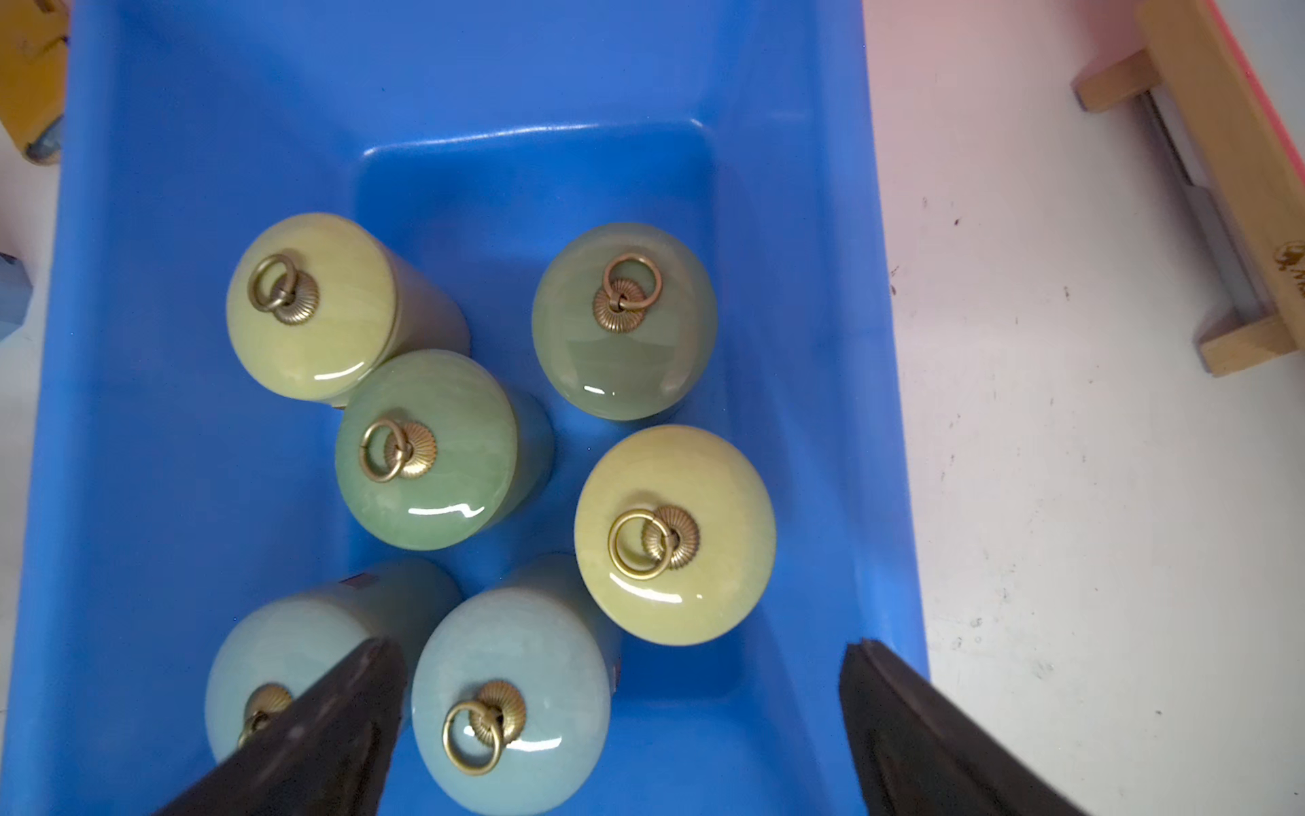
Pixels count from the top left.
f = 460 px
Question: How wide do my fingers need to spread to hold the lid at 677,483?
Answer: 80 millimeters.

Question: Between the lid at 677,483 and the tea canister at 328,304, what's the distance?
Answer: 168 millimeters.

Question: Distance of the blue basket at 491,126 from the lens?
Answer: 302 millimeters.

